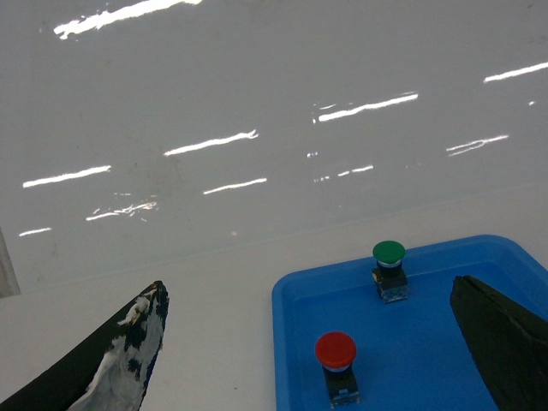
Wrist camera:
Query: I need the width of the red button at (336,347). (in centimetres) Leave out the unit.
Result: 3.7
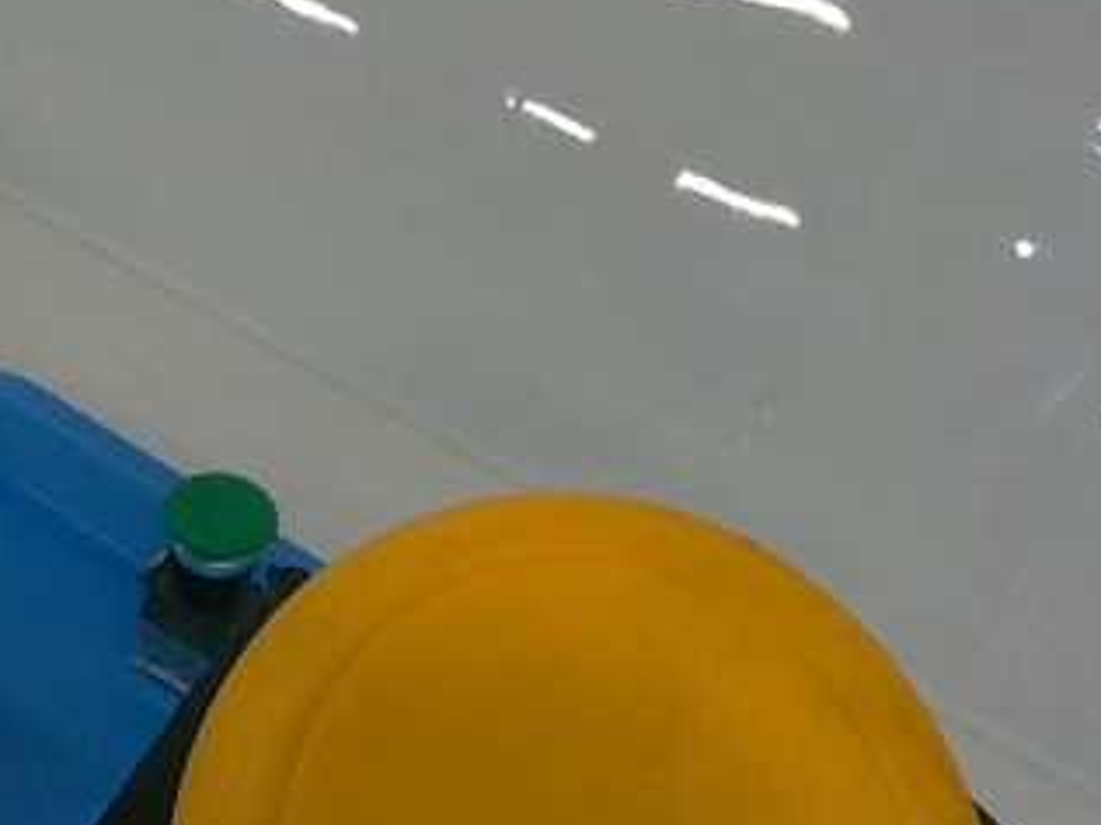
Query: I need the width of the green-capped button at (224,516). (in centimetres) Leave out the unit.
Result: 3.5
